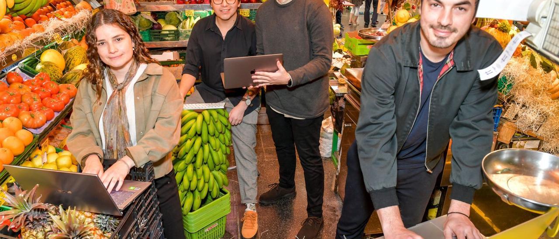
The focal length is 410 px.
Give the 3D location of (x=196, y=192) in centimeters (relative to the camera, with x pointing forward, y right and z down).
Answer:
(299, -60, 53)

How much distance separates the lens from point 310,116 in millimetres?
2973

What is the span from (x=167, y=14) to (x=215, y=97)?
9.07ft

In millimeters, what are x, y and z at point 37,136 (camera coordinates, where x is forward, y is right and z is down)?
(2688, -1580, 113)

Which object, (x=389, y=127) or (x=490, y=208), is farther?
(x=490, y=208)

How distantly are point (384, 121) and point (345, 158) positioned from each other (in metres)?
1.83

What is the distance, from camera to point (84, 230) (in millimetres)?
1645

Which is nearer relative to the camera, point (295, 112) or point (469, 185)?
point (469, 185)

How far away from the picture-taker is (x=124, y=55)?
2.16 m

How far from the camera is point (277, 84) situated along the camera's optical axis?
9.38ft

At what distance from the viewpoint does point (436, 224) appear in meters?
1.69

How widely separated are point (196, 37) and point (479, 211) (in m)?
2.55

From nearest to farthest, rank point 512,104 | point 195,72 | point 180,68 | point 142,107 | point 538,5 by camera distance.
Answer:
point 538,5 → point 142,107 → point 512,104 → point 195,72 → point 180,68

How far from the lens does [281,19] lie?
2.85m

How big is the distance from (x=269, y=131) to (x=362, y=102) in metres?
3.53

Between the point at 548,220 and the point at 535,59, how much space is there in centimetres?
159

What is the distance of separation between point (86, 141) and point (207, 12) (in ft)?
12.0

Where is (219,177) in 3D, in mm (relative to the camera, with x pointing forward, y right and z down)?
(3139, -458, 445)

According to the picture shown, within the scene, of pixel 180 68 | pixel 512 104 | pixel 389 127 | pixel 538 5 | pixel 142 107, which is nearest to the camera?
pixel 538 5

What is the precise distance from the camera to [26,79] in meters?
3.14

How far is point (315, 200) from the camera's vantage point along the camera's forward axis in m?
3.27

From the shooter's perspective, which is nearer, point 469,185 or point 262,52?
point 469,185

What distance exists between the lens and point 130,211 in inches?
67.4
